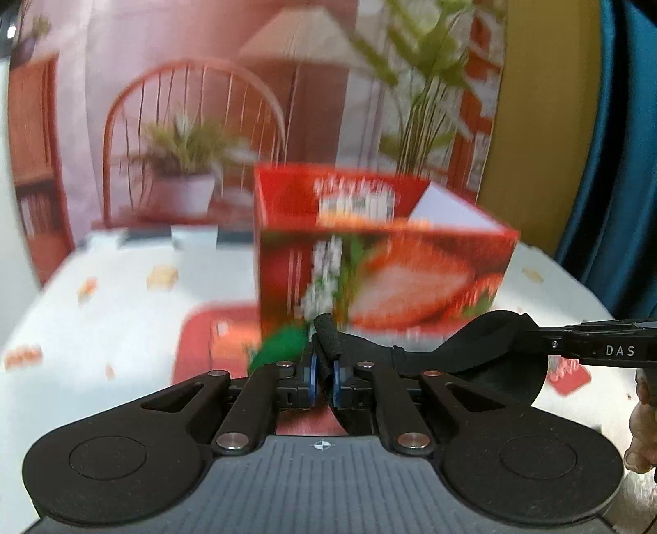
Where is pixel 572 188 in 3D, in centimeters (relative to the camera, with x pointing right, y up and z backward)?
(68.5, 24.5, -60.1)

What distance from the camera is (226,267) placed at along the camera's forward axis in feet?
1.402

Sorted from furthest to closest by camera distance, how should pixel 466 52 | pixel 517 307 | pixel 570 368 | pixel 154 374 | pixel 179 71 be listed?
pixel 466 52 → pixel 179 71 → pixel 517 307 → pixel 570 368 → pixel 154 374

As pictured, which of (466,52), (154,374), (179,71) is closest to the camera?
(154,374)

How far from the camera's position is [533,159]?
2.037 feet

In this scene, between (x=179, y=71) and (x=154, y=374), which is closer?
(x=154, y=374)

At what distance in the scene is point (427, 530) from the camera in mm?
34

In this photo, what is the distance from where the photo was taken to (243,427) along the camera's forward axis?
0.064m

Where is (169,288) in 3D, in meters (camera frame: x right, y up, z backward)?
(-0.202, -0.014, -0.369)

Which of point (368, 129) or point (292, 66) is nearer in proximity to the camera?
point (292, 66)

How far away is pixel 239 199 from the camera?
63.6cm

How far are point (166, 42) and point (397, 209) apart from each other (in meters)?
0.568

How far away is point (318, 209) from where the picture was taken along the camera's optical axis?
0.485m

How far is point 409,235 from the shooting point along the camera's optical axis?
28.4 cm

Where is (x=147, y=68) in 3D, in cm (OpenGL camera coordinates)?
(-35.1, 41.9, -42.9)

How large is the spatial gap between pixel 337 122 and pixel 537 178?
554 mm

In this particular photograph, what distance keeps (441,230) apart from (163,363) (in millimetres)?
309

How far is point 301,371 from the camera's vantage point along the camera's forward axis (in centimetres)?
10.6

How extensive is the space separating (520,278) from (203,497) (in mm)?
611

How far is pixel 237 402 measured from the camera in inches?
2.96

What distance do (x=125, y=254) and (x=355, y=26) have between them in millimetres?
613

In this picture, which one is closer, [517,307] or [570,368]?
[570,368]

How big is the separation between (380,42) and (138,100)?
51.2 cm
